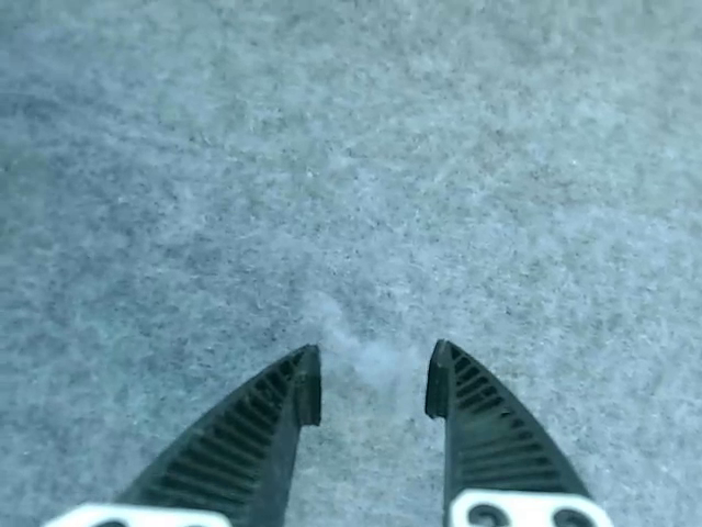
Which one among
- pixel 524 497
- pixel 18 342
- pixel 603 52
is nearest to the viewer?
pixel 524 497

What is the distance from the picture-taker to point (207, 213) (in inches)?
6.07

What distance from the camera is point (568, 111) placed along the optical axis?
17.3cm

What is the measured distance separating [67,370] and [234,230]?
62 millimetres

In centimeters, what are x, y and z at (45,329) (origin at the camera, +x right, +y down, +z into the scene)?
(-9.1, 1.9, 14.2)

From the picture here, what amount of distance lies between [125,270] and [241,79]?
0.071 meters

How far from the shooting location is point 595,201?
0.546ft

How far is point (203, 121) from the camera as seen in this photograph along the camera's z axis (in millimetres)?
159

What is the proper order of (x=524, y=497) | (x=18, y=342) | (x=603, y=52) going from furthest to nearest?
(x=603, y=52)
(x=18, y=342)
(x=524, y=497)

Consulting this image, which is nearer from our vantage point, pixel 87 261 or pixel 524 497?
pixel 524 497

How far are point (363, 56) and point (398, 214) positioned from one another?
2.25 inches

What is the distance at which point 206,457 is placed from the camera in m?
0.087

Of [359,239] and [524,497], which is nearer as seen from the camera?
[524,497]

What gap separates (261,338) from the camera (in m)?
0.151

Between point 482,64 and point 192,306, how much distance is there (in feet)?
0.417

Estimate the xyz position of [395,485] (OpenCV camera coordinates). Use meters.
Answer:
(0.010, 0.066, 0.147)

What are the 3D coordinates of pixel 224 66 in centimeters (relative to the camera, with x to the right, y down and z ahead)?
(-4.6, -6.5, 16.3)

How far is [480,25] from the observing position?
0.581 ft

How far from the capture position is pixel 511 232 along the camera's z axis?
162 mm

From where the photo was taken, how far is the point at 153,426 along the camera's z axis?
5.58 inches

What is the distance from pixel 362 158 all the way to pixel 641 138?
0.320ft
